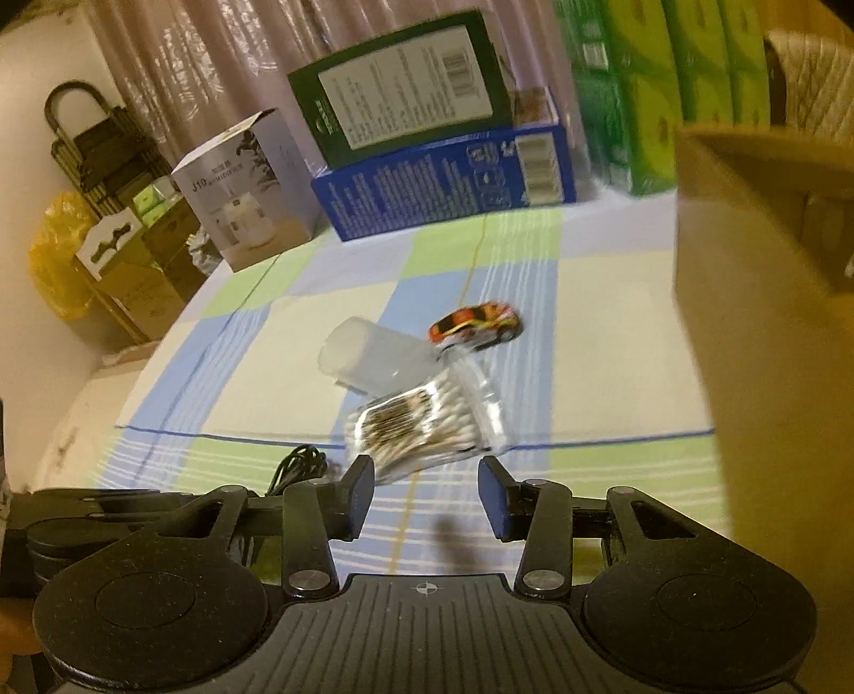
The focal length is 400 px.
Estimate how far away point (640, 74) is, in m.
0.251
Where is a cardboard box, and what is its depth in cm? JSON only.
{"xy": [244, 184], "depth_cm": 42.6}
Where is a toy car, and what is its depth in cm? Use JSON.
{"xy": [487, 324], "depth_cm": 26.5}
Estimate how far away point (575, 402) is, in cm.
22.3
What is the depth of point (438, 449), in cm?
22.5
